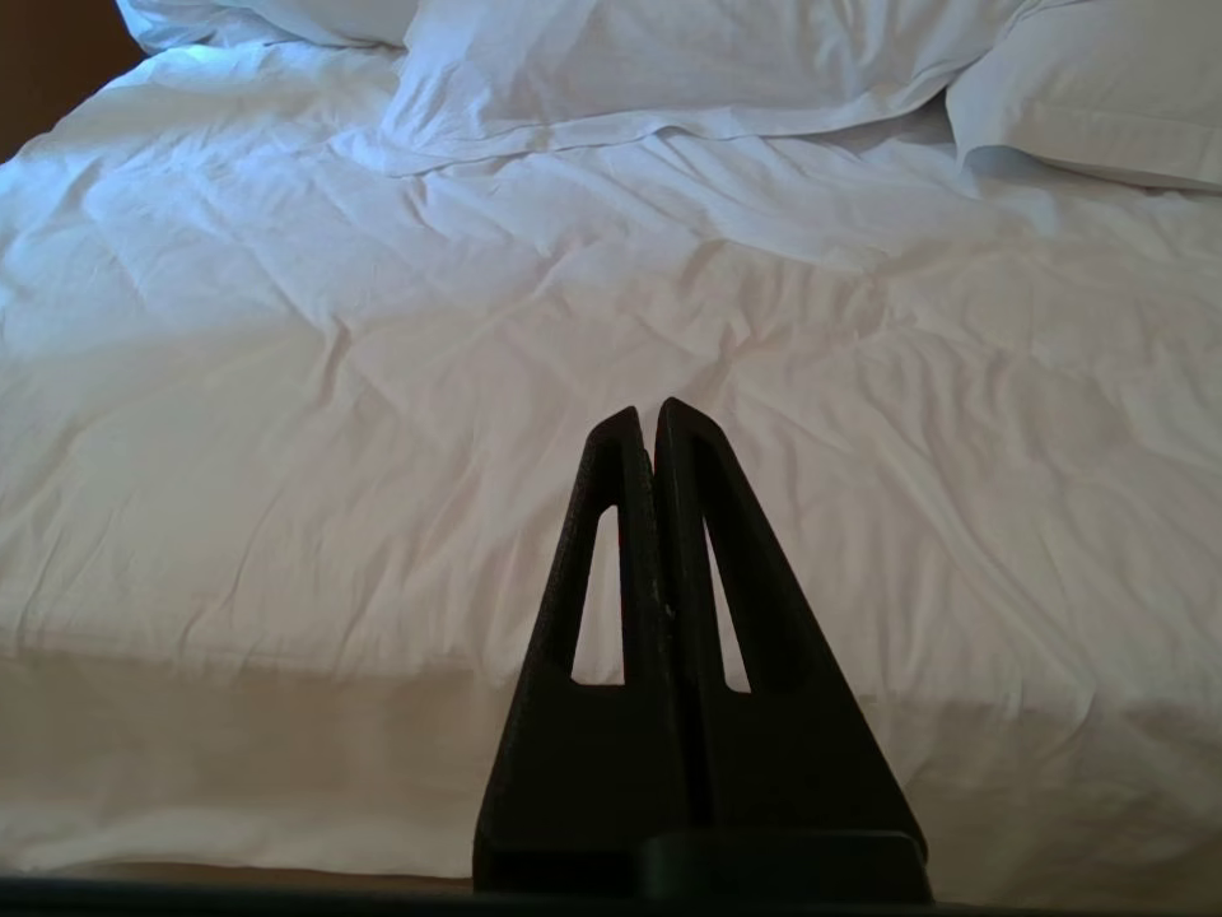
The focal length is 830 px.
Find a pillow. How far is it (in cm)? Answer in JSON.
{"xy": [550, 74], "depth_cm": 93.3}
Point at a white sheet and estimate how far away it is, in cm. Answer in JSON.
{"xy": [182, 412], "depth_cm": 62.1}
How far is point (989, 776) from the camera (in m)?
0.486
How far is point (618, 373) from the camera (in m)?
0.642
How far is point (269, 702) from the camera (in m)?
0.524
